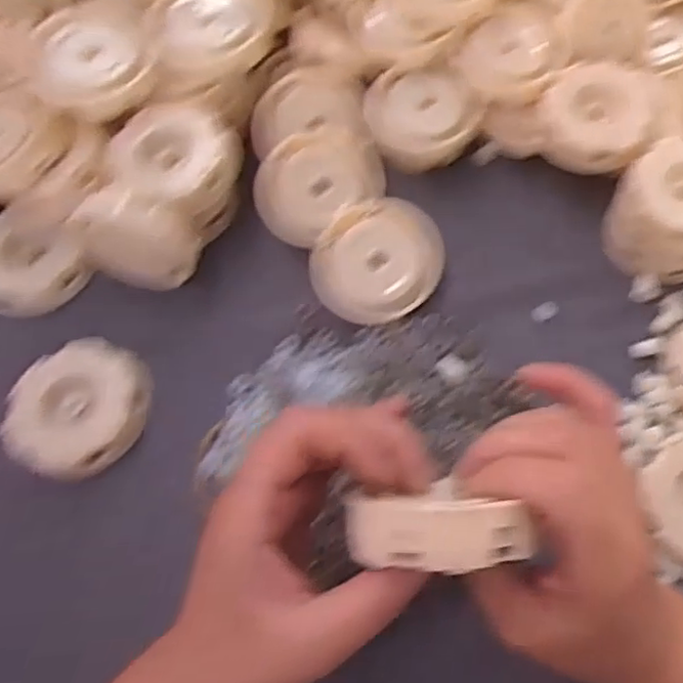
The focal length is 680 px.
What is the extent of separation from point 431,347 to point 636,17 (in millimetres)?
247

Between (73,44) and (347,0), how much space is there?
16.5 centimetres

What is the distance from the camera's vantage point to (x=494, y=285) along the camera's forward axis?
395 millimetres

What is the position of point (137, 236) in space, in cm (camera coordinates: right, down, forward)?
(-10.9, -6.0, 38.6)

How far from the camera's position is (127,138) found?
1.291 feet

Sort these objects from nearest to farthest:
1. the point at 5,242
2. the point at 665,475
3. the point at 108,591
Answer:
the point at 665,475 → the point at 5,242 → the point at 108,591

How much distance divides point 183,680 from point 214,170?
262 millimetres

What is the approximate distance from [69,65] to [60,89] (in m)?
0.017

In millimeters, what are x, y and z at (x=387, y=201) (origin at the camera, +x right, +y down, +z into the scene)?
(28, -84, 396)

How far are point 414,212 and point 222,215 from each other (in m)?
0.118

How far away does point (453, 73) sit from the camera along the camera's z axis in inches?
15.54

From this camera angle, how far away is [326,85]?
0.417 metres

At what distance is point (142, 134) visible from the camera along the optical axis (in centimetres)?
39.9

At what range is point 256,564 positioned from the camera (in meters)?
0.239

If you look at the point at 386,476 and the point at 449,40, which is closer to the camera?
the point at 386,476

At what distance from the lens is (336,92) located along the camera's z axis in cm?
41.7

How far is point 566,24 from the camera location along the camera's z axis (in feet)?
1.241

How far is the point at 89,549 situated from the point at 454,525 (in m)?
0.354

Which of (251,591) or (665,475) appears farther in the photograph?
(665,475)

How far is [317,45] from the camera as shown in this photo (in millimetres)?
422

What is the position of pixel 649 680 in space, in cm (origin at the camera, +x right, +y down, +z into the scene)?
(11.8, 12.8, 25.7)

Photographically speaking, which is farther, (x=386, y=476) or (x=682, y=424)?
(x=682, y=424)

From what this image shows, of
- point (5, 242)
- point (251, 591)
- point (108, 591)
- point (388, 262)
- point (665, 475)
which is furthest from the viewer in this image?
point (108, 591)
